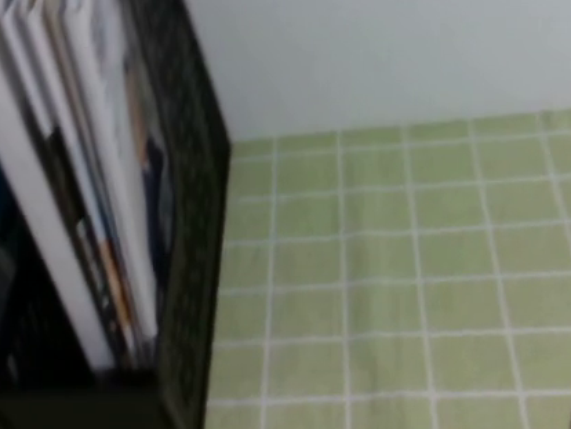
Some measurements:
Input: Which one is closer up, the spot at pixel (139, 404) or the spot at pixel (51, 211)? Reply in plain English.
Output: Of the two, the spot at pixel (139, 404) and the spot at pixel (51, 211), the one nearest the camera is the spot at pixel (51, 211).
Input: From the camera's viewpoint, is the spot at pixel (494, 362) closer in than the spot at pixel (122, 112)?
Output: No.
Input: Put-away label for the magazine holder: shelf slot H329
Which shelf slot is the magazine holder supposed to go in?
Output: Shelf slot H329
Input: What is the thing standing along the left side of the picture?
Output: It looks like a dark holder with magazines or thin books standing in it.
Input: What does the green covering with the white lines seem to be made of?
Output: It seems to be made of fabric, like a tablecloth.
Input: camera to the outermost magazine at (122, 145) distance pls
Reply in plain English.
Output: The distance between the lens and the outermost magazine at (122, 145) is 36.2 cm.
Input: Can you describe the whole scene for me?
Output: A dark holder filled with upright magazines or thin books stands on the left. Beside it is a green surface with a grid of white lines, mostly empty, and a plain pale wall rises behind it. The picture is a bit blurry.
